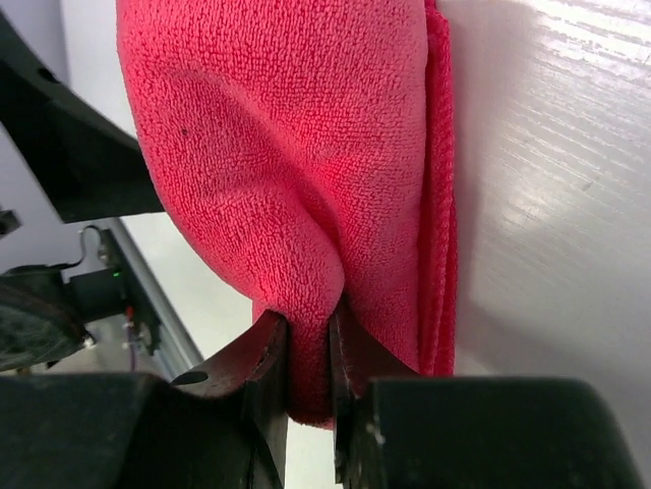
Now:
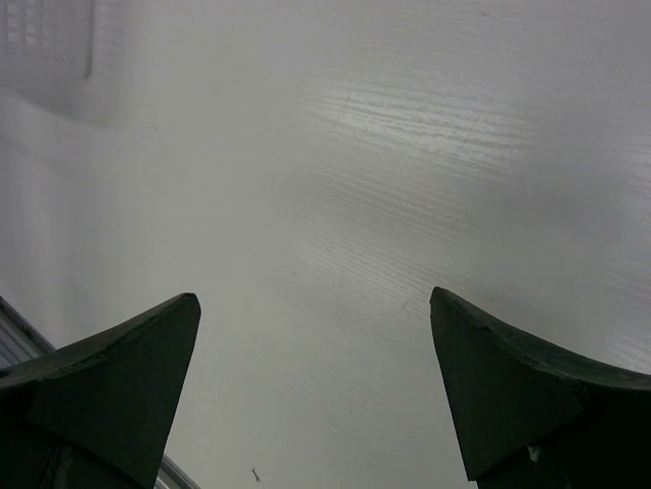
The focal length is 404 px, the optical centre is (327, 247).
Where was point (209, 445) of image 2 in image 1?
hidden
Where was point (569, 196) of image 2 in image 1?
out of view
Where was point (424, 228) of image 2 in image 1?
out of view
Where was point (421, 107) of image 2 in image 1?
out of view
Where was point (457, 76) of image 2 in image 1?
out of view
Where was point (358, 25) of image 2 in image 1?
out of view
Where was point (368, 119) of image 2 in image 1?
out of view
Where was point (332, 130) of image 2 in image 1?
out of view
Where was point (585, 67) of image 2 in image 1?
out of view
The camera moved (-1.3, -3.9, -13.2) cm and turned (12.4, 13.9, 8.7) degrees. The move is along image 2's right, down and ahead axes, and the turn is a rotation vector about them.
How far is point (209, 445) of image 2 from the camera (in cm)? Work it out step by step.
Same point in image 1: hidden, so can't triangulate
Depth by eye ≈ 38.9 cm
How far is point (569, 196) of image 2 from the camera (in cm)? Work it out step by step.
Same point in image 1: out of view, so can't triangulate
Depth by eye ≈ 19.3 cm
